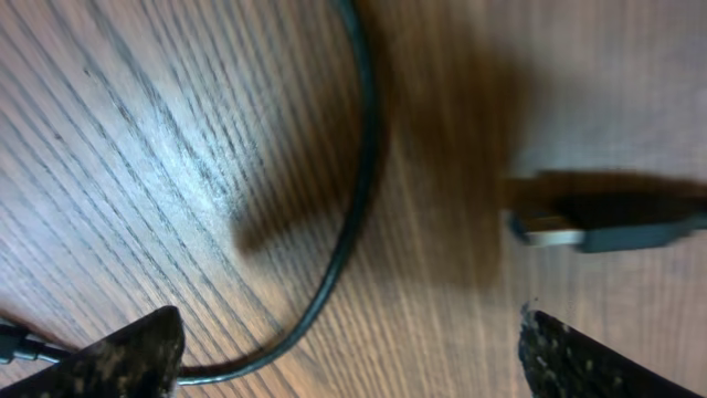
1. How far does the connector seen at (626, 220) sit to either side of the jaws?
Close to 0.066 metres right.
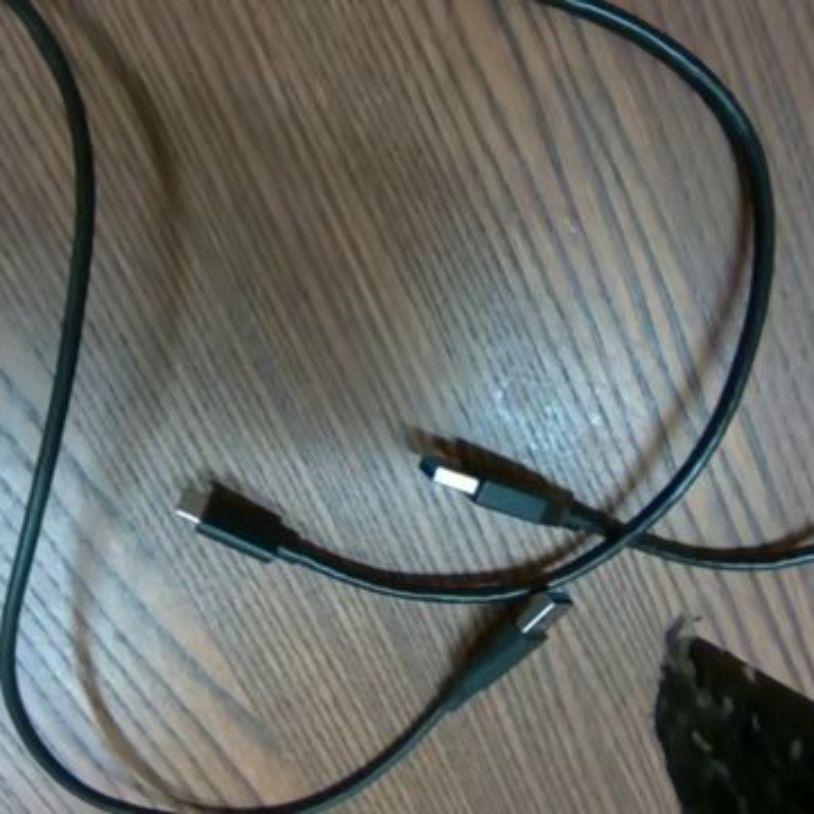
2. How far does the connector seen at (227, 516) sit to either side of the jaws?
Close to 0.029 metres left.
